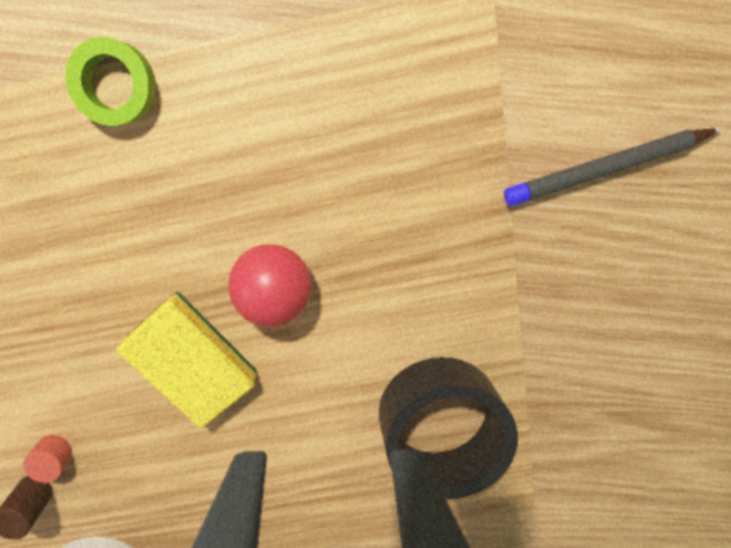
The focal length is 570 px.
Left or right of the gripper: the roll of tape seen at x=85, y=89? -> left
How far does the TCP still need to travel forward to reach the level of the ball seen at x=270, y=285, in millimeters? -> 228 mm
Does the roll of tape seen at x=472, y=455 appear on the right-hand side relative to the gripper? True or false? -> true
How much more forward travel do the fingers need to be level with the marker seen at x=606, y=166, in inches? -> 11.3 in
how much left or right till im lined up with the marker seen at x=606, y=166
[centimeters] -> 18.6 cm right
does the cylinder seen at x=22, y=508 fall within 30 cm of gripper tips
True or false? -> false
